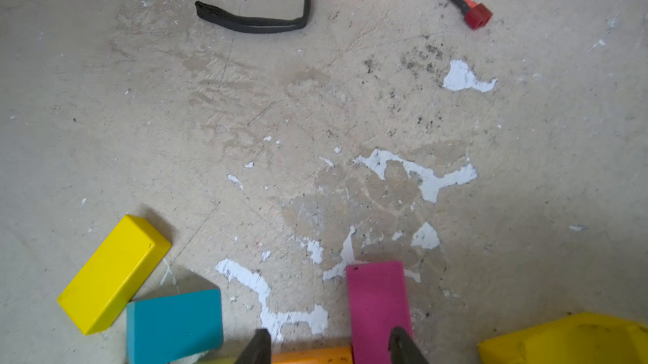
Suppose the teal block at (174, 328) gets carried past the yellow arch to its far side. Would it go right or left across the image?
=> right
If y counts upward from the bottom of the image, does min(y of the yellow brick at (114, 274), y of the yellow arch) equal the y of the yellow brick at (114, 274)?
=> no
Would a small pan to the left move the yellow arch closer to the edge of the picture?
=> yes
Would sliding the yellow brick at (114, 274) a little rightward in the image bring it nearer to the magenta brick at (378, 326)?
=> yes
